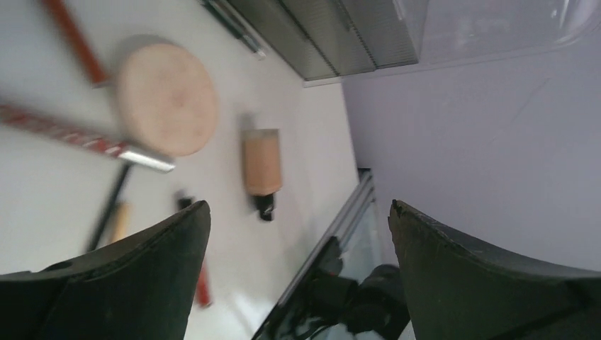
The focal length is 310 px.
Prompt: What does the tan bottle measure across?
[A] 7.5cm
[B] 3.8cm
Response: B

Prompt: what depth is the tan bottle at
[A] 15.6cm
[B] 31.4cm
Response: B

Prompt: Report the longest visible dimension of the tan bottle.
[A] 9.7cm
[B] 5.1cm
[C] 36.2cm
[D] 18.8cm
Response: A

